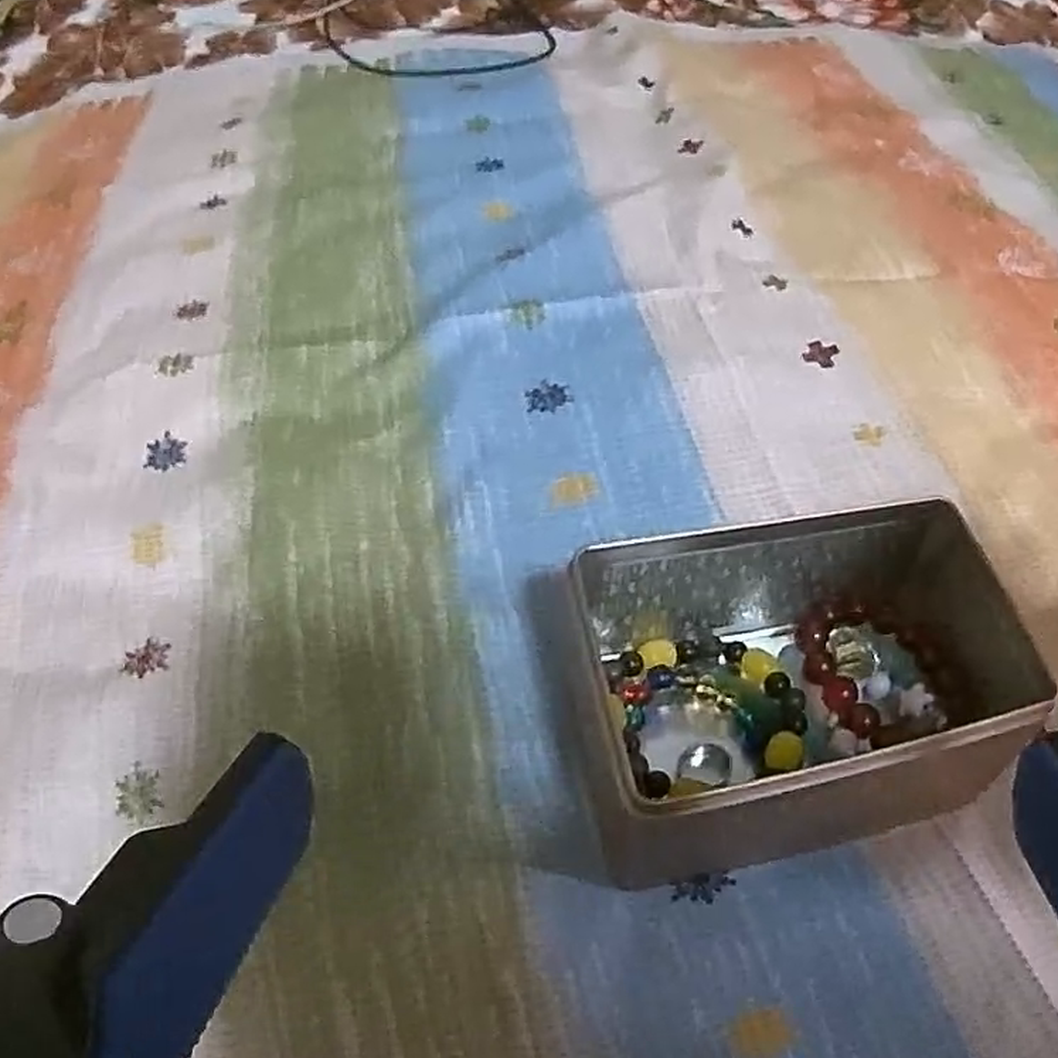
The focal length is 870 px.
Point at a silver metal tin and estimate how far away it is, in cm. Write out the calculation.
Position in the image: (917, 561)
Endpoints: (781, 521), (838, 842)
Size in the image = √((838 - 781)² + (842 - 521)²) = 326 px
Physical size ≈ 10.8 cm
Distance from the camera = focal length · physical size / size in the image = 870 · 10.8 / 326 = 28.8 cm
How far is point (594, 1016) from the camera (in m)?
0.23
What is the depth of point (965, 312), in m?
0.48
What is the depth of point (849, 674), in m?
0.31
